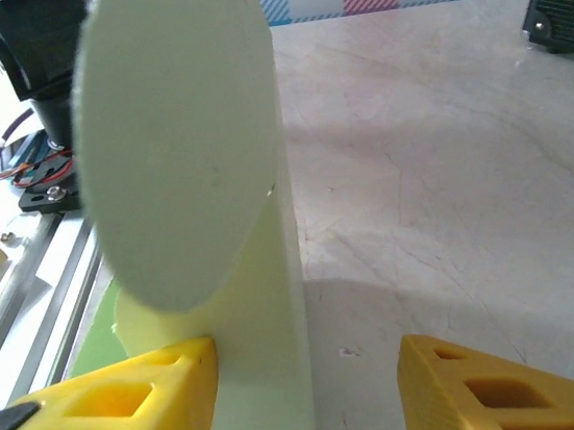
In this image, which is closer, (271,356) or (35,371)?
(271,356)

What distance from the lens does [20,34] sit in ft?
0.986

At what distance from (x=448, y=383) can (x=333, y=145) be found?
1.022 feet

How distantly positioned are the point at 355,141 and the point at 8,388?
0.303 meters

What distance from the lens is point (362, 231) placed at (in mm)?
288

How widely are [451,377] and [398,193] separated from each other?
252 mm

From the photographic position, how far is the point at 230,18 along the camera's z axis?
0.316 ft

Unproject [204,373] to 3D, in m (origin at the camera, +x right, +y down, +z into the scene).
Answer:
(-0.017, 0.033, 0.087)

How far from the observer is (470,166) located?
1.055 ft

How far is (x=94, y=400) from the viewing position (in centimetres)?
7.2

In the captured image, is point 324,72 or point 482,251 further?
point 324,72

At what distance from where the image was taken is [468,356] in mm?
78

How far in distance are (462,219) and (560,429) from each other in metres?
0.242

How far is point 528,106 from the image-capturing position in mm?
369

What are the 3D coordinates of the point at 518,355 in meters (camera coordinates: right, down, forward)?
(0.122, 0.074, 0.211)

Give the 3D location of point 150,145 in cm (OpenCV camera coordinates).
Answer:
(-2.3, -1.2, 7.1)

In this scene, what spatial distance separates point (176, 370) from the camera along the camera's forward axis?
76 mm

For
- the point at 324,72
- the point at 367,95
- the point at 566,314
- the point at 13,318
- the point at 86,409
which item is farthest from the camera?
the point at 324,72

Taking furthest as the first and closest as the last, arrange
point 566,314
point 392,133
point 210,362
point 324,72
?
point 324,72
point 392,133
point 566,314
point 210,362

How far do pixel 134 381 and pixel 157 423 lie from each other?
0.043 feet

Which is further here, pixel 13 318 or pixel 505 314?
pixel 13 318

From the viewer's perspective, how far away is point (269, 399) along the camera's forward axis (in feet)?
0.354

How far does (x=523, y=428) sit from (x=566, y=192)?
29.0cm
